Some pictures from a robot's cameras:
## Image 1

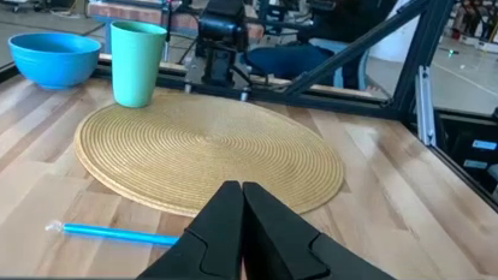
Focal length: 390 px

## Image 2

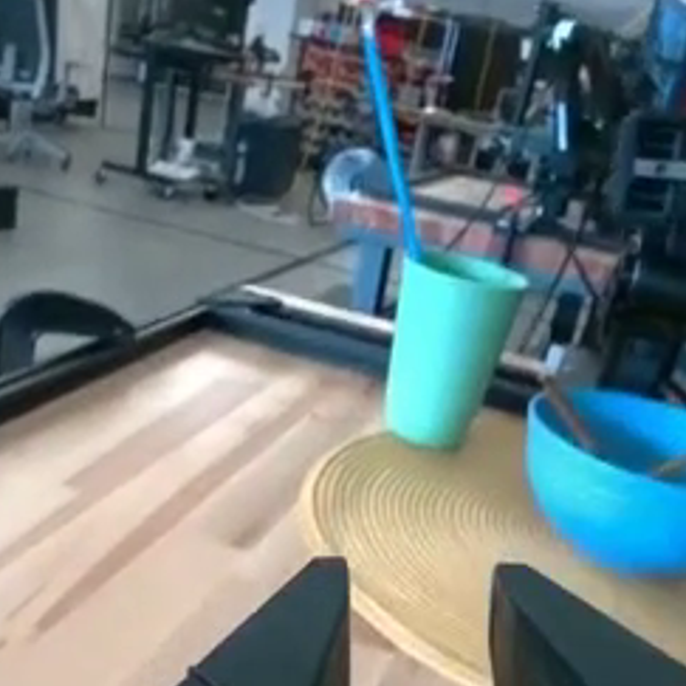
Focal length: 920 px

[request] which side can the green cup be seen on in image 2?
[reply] right
